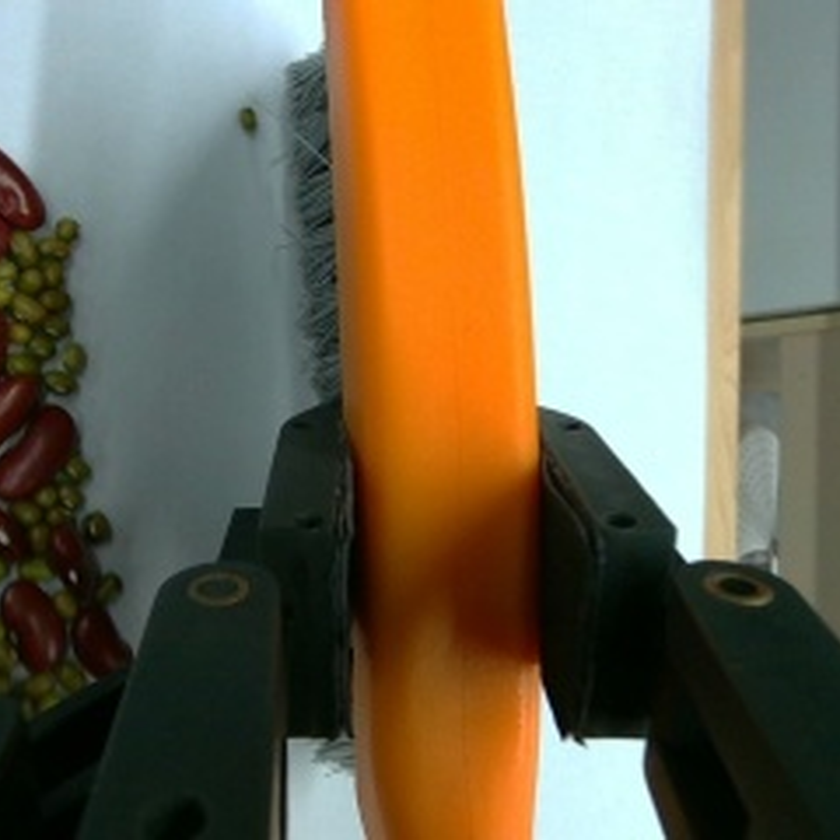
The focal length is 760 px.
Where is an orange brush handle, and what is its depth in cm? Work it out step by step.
Pixel: (428, 201)
Edges: (349, 423), (535, 415)
Span in pixels = √((535 − 349)² + (423 − 415)²) = 186 px
Physical span ≈ 2.1 cm
Distance from the camera = focal length × physical span ÷ span in pixels = 760 × 2.1 ÷ 186 = 8.6 cm
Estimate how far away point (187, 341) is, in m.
0.144
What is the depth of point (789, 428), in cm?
124.5
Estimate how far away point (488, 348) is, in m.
0.083
